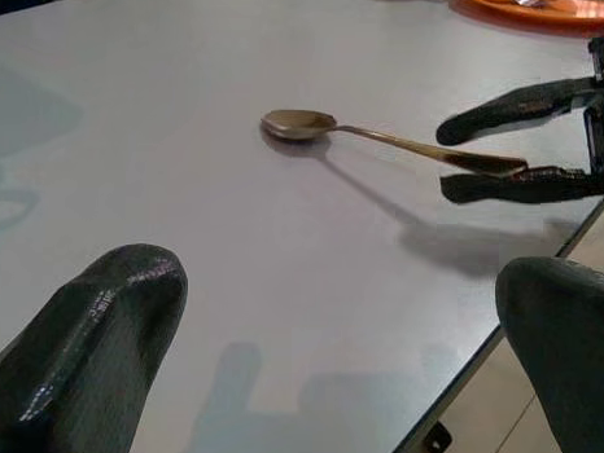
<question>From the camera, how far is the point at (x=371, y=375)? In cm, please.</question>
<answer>19.7 cm.</answer>
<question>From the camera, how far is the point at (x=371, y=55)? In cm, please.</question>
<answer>46.1 cm.</answer>
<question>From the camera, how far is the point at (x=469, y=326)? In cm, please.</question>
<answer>21.5 cm.</answer>
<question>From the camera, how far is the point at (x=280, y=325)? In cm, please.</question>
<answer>21.8 cm.</answer>
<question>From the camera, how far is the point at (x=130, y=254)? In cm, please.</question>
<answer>8.8 cm.</answer>
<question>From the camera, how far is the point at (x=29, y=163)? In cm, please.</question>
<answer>33.4 cm.</answer>
